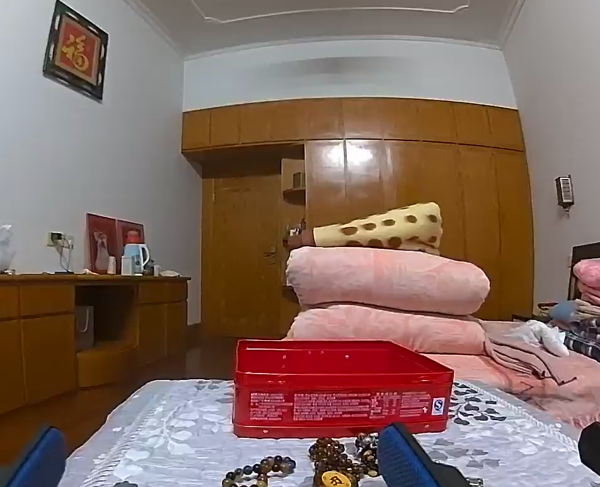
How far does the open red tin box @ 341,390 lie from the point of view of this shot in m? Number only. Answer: 0.37
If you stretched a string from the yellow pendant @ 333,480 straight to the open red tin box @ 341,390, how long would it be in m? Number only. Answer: 0.12
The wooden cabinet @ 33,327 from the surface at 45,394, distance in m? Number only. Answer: 0.33
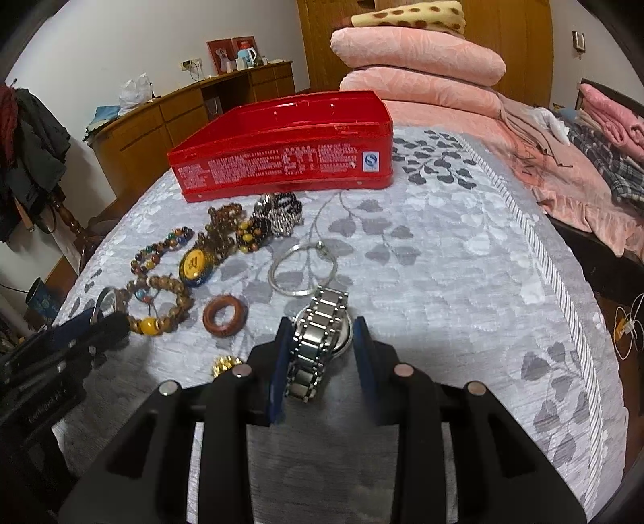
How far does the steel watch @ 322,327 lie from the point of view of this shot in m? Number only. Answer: 0.11
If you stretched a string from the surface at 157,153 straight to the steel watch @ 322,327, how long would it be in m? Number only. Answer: 1.69
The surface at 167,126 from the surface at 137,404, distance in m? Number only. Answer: 1.72
